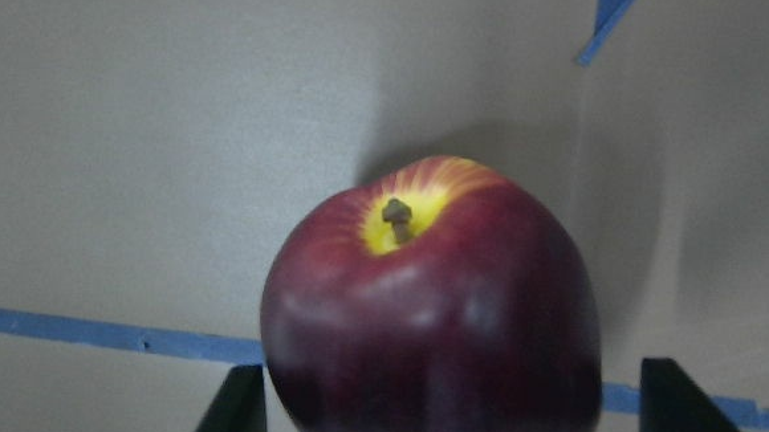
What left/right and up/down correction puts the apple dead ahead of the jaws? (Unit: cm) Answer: Left: 0.7cm, then up: 3.1cm.
